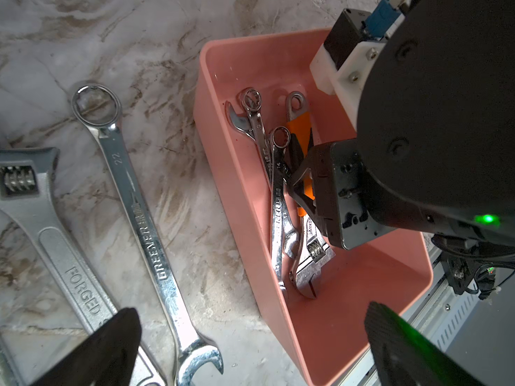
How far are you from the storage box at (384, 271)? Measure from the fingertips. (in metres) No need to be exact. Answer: 0.21 metres.
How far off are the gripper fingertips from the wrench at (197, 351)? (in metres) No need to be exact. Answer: 0.15 metres.
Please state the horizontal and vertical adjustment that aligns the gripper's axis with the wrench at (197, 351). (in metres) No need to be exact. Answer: 0.05 metres left, then 0.13 metres down.
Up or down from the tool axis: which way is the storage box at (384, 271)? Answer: Down.
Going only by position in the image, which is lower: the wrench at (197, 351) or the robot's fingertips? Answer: The wrench at (197, 351).
